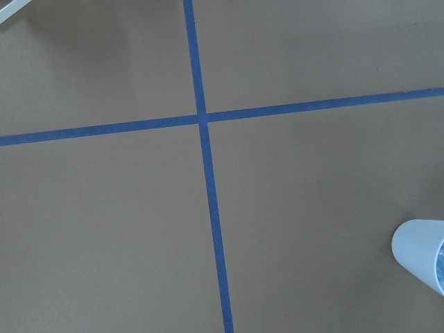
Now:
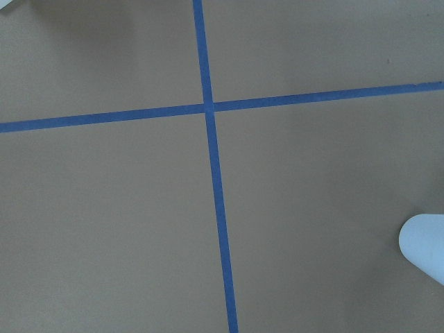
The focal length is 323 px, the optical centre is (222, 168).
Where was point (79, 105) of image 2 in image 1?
[75, 117]
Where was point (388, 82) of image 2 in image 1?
[378, 90]
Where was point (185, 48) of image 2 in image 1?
[178, 60]
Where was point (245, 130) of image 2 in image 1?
[238, 140]
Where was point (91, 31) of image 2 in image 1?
[86, 45]
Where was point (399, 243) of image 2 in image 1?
[392, 248]
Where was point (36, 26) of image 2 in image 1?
[32, 41]
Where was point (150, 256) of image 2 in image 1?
[146, 265]
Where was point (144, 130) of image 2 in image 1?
[139, 141]
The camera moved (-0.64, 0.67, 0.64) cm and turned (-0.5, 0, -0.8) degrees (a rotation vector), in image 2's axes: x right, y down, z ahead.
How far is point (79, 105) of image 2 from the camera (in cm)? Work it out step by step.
Match in image 1: (75, 117)
Lens distortion: small
With the camera's turn undone = (75, 117) rotated by (0.5, 0, 0.8) degrees = (76, 112)
Shift in y = 112 - 105 = 7 px, too small to triangulate
Estimated depth: about 33.4 cm
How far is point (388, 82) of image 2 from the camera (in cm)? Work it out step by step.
Match in image 1: (378, 90)
Lens distortion: small
With the camera's turn undone = (378, 90) rotated by (0.5, 0, 0.8) degrees = (379, 89)
Shift in x = 379 - 388 = -9 px, too small to triangulate
Estimated depth: about 35.9 cm
